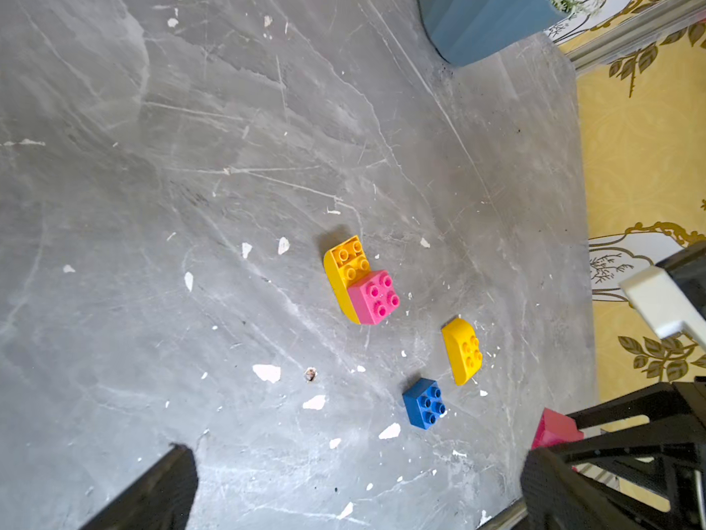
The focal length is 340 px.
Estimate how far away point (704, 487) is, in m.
0.165
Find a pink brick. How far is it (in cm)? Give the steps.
Location: (373, 295)
Endpoints: (365, 277), (383, 318)
Apparent size = sqrt((383 - 365)**2 + (318 - 277)**2) = 45 px
Real size ~ 3.4 cm
Depth = focal length * real size / apparent size = 340 * 3.4 / 45 = 25.7 cm
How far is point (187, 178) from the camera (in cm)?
22.3
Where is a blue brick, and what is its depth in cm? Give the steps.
Location: (423, 398)
Endpoints: (406, 409), (441, 398)
Apparent size = sqrt((441 - 406)**2 + (409 - 398)**2) = 37 px
Real size ~ 3.7 cm
Depth = focal length * real size / apparent size = 340 * 3.7 / 37 = 34.0 cm
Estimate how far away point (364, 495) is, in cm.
29.2
